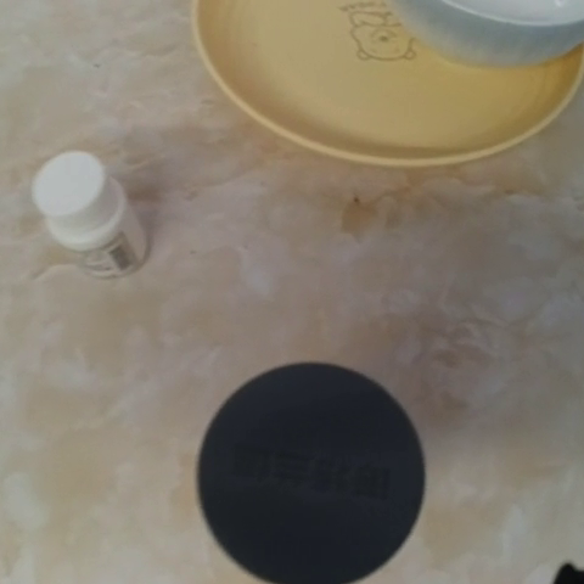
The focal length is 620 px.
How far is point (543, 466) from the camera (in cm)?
23.2
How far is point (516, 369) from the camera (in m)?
0.247
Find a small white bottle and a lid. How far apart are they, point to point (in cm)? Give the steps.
Small white bottle: at (93, 219), depth ≈ 22.7 cm
Lid: at (312, 469), depth ≈ 13.4 cm
Offset in the image plane ≈ 10.0 cm
Depth offset = 22.7 − 13.4 = 9.3 cm
Distance = √(offset in the image plane² + depth offset²) = √(10.0² + 9.3²) = 13.7 cm
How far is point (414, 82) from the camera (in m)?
0.295
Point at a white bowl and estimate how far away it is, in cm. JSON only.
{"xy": [500, 33], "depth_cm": 23.3}
